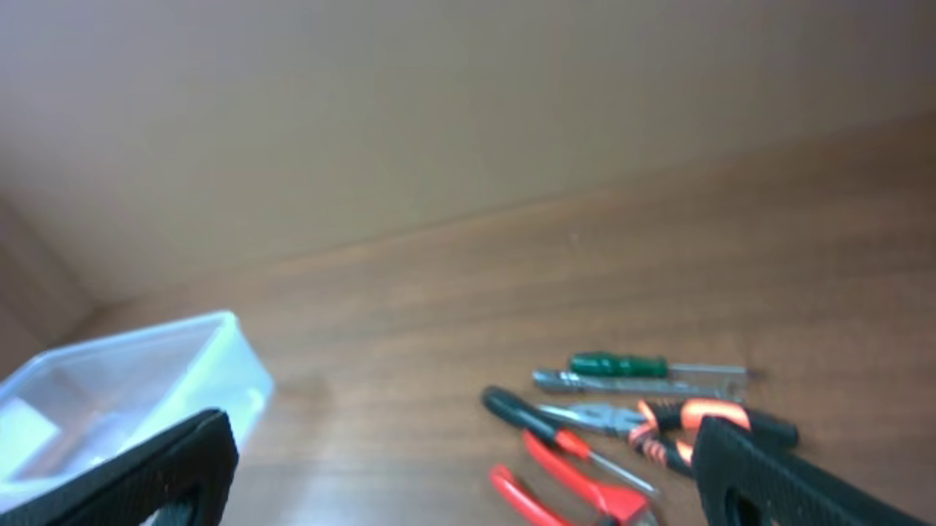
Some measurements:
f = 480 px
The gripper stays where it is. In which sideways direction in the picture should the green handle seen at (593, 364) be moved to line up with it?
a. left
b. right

a. left

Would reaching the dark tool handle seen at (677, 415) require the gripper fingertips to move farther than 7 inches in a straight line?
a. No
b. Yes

b. Yes

